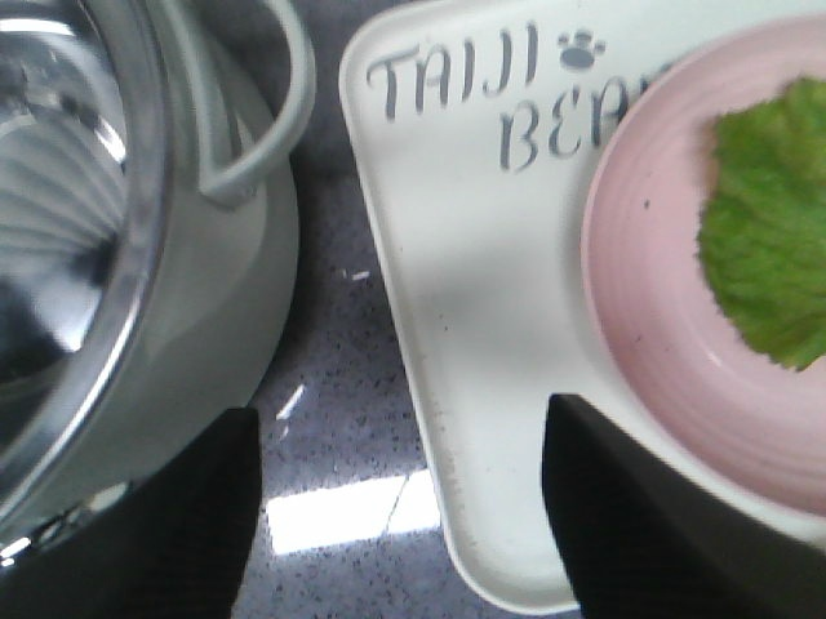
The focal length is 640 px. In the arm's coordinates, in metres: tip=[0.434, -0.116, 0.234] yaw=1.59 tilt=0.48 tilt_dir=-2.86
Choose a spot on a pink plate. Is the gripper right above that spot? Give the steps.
Pink plate: at (750, 415)
Where the gripper would land: (436, 381)
Offset right in the picture ≈ 0.127 m
Offset up in the picture ≈ -0.011 m
Picture right, in the arm's axes = (cos(yaw), sin(yaw)) = (cos(1.59), sin(1.59)) = (-0.019, 1.000)
Picture up, in the arm's axes = (-sin(yaw), cos(yaw)) = (-1.000, -0.019)
Move = offset right · picture right + offset up · picture up = 0.127 · (-0.019, 1.000) + (-0.011) · (-1.000, -0.019) = (0.009, 0.127) m
New position = tip + move = (0.434, -0.116) + (0.009, 0.127) = (0.443, 0.011) m
Length of the move = √(0.009² + 0.127²) = 0.127 m
Lined up (within 0.02 m)? 0.127 ≥ 0.02, so no
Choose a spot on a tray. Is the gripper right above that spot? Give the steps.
Tray: at (485, 106)
Where the gripper would land: (436, 381)
Offset right in the picture ≈ 0.020 m
Offset up in the picture ≈ 0.126 m
Picture right, in the arm's axes = (cos(yaw), sin(yaw)) = (cos(1.59), sin(1.59)) = (-0.019, 1.000)
Picture up, in the arm's axes = (-sin(yaw), cos(yaw)) = (-1.000, -0.019)
Move = offset right · picture right + offset up · picture up = 0.020 · (-0.019, 1.000) + 0.126 · (-1.000, -0.019) = (-0.126, 0.018) m
New position = tip + move = (0.434, -0.116) + (-0.126, 0.018) = (0.308, -0.098) m
Length of the move = √((-0.126)² + 0.018²) = 0.127 m
Lined up (within 0.02 m)? 0.127 ≥ 0.02, so no
